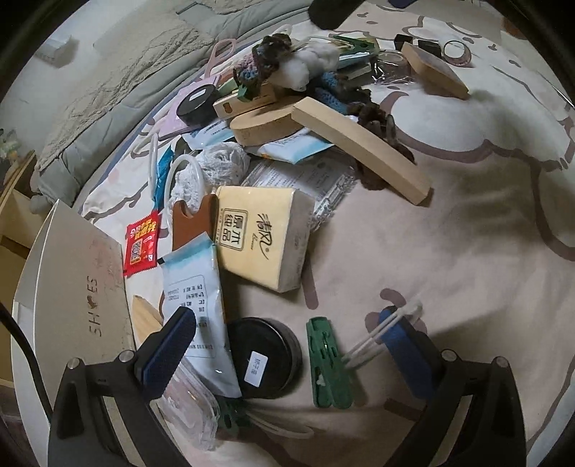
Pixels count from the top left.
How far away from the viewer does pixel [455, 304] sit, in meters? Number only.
0.089
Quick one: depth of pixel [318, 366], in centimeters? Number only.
9.8
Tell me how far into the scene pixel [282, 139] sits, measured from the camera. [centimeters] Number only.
14.5
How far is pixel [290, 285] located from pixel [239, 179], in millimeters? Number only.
96
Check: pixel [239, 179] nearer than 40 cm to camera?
Yes
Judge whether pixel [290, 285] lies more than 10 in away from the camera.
No
